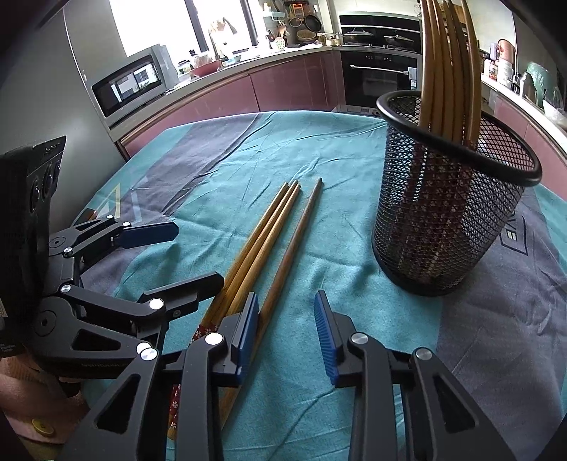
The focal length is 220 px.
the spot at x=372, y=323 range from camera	4.5 in
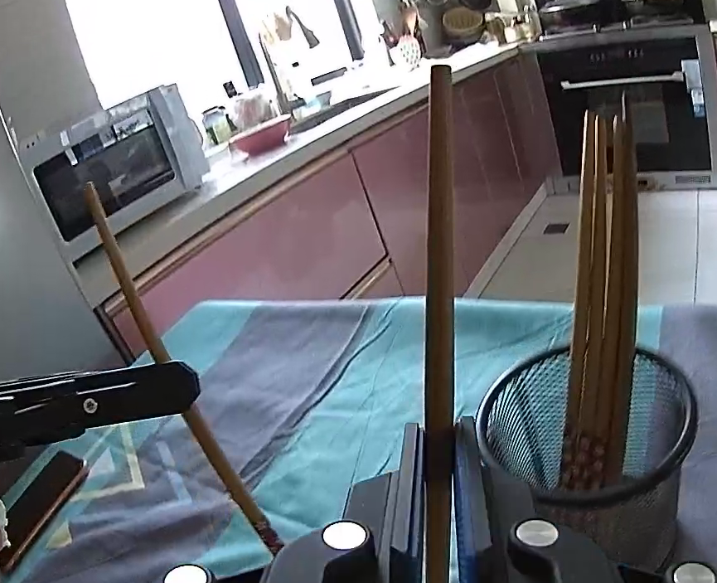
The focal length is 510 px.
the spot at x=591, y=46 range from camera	75.2 in
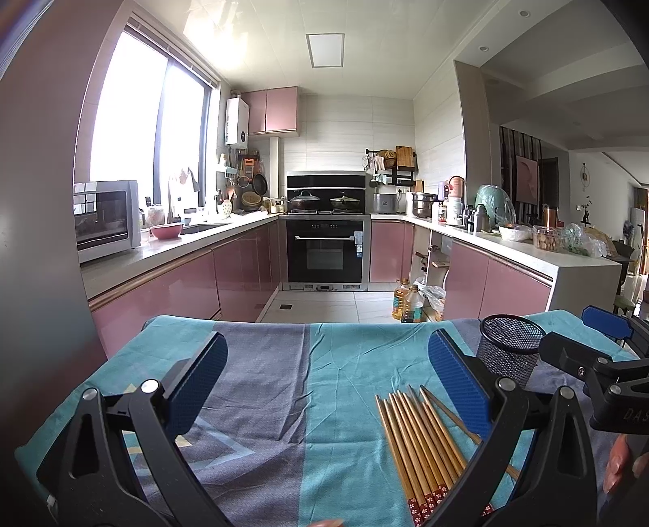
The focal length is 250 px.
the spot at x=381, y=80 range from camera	82.3 in
